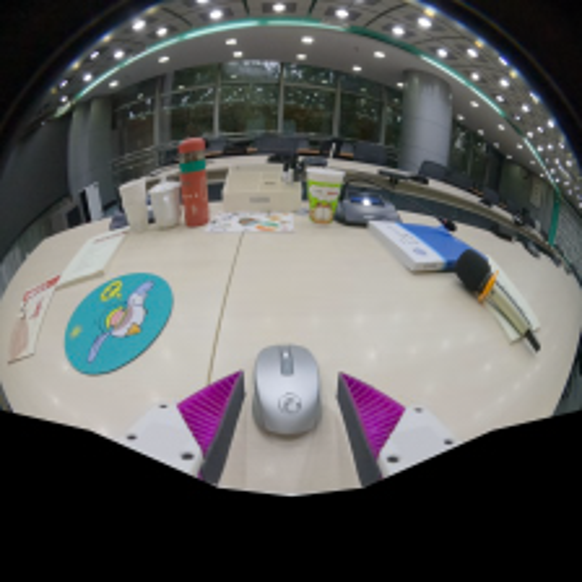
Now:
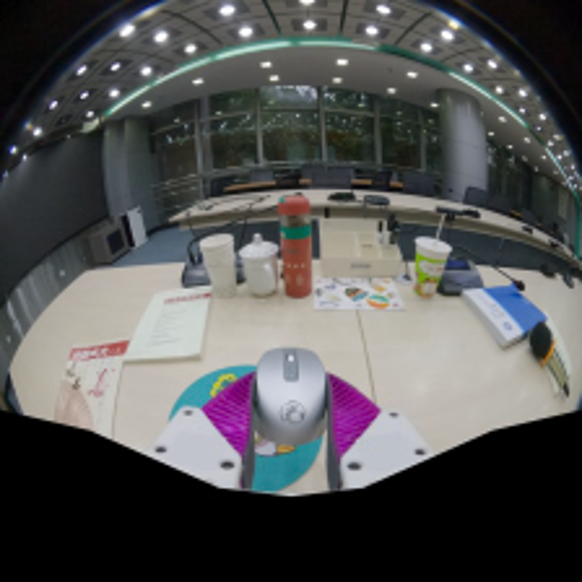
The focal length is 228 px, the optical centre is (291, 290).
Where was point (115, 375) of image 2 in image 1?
[48, 299]
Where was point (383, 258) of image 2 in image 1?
[281, 192]
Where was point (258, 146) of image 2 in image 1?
[214, 118]
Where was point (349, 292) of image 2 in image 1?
[242, 220]
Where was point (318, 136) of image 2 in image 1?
[277, 109]
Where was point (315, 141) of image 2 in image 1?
[275, 115]
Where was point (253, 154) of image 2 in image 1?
[210, 126]
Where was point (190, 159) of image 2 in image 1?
[149, 133]
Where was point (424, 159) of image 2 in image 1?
[384, 135]
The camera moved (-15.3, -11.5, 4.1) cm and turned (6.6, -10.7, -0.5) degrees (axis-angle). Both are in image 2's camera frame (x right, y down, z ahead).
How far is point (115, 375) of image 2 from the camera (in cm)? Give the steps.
In image 1: (48, 299)
Lens distortion: too large to triangulate
Depth ≈ 31.6 cm
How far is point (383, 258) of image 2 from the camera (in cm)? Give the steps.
In image 1: (281, 192)
Lens distortion: too large to triangulate
Depth ≈ 56.8 cm
